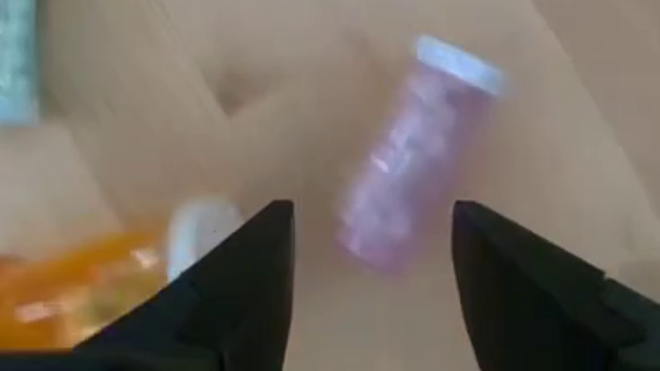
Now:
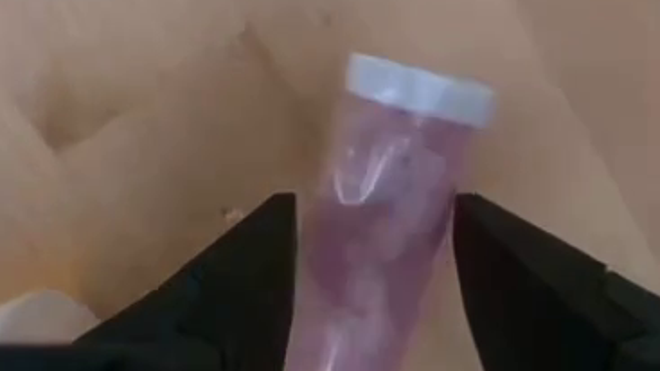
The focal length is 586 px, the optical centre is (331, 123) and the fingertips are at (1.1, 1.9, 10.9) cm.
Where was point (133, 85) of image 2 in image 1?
[280, 70]
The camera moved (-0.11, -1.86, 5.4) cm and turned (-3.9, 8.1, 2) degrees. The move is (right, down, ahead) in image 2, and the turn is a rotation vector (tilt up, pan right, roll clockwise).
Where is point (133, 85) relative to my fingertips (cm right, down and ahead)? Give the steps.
Match in image 1: (280, 70)
Lens distortion: small
Corrected for the turn = (280, 70) rotated by (3.9, -8.1, -2) degrees = (191, 31)
Shift in x = 191 - 133 = 58 px
Pixels from centre = 191 - 331 = -140 px
Depth = (focal length * move right - pixels from centre * move ahead) / shift = (586 * (-0.11) - (-140) * 5.4) / 58 = (-64.46 - (-756)) / 58 = 691.54 / 58 = 11.9 cm
Right of the camera = (x - centre x) * depth / focal length = (133 - 331) * 11.9 / 586 = -4.0 cm
Down from the camera = (y - centre y) * depth / focal length = (85 - 123) * 11.9 / 586 = -0.8 cm
From the fingertips = (right, down, depth) - fingertips = (-4.0, -0.8, 11.9) - (1.1, 1.9, 10.9) = (-5.1, -2.7, 1.0) cm
Would the fingertips close on that exact spot? no
